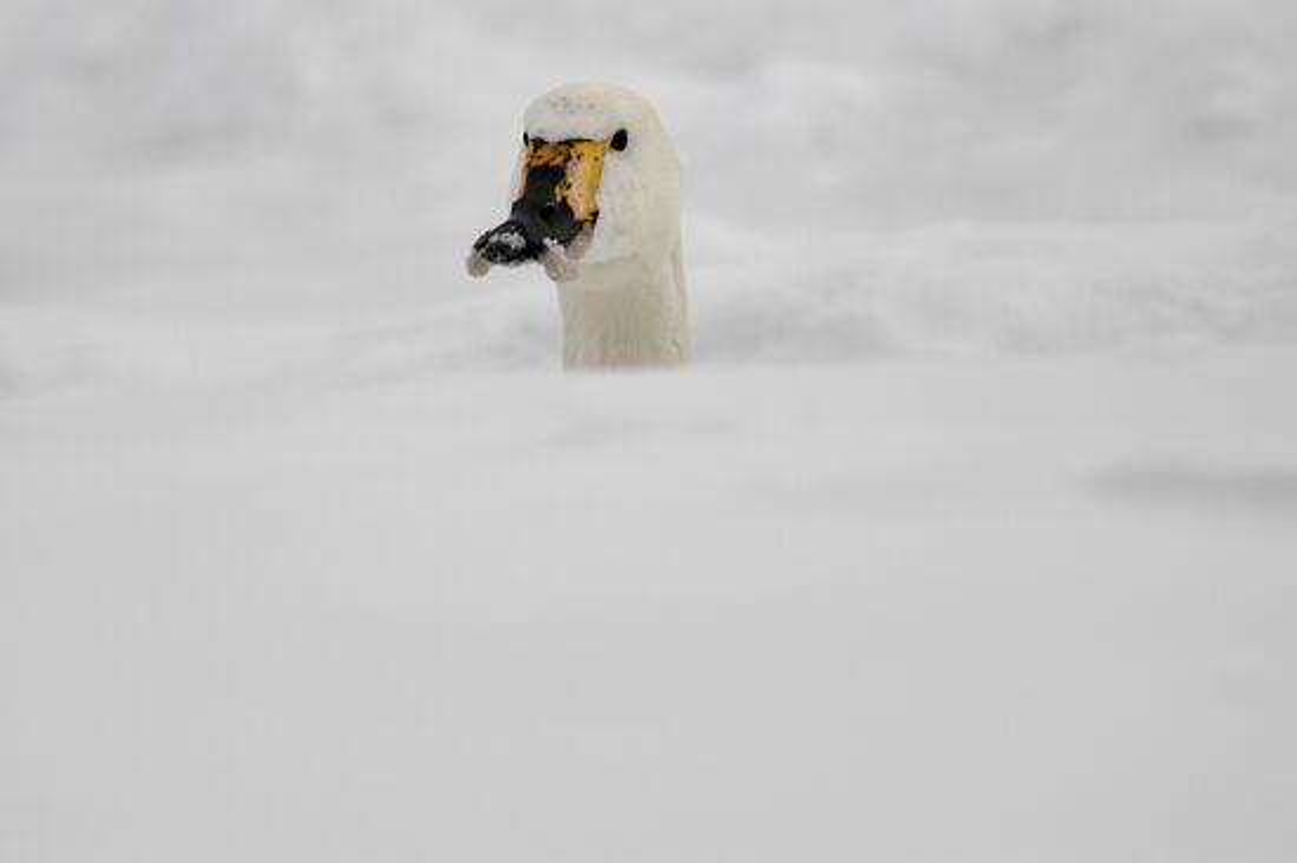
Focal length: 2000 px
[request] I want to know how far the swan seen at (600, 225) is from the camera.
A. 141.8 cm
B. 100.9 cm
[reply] B. 100.9 cm
